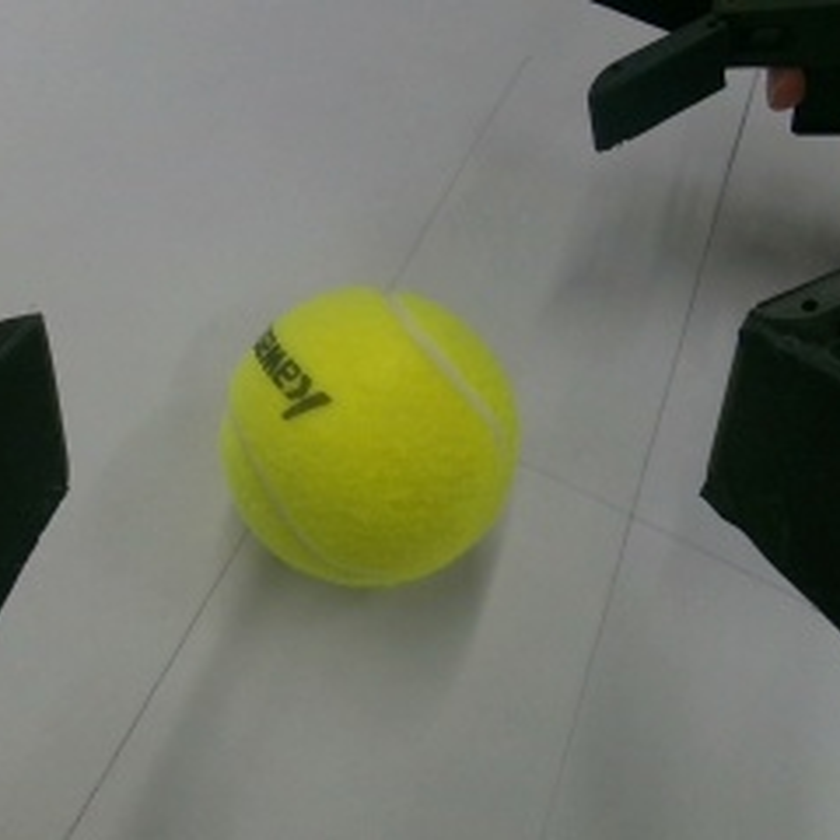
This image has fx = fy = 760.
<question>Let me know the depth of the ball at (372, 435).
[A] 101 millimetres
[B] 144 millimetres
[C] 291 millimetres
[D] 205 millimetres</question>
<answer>B</answer>
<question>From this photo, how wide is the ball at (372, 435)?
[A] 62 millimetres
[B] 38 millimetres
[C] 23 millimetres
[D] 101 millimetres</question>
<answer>A</answer>
